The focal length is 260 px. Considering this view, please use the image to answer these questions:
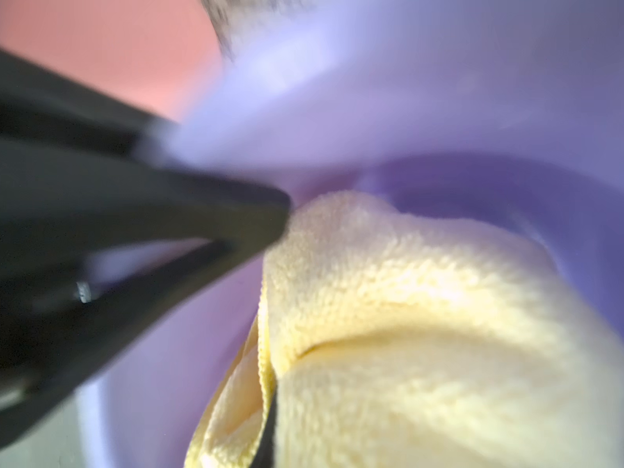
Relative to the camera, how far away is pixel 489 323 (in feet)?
0.208

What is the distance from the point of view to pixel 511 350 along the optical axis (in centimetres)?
6.2

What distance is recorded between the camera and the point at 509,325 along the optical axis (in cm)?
6.2

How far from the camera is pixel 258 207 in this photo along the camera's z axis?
0.066 m

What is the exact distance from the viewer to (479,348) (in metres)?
0.062

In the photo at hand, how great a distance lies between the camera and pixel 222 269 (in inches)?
2.85

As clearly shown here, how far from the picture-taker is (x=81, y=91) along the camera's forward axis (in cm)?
5.4

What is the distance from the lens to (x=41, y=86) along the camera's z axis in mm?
50

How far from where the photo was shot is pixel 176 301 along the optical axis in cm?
6.8
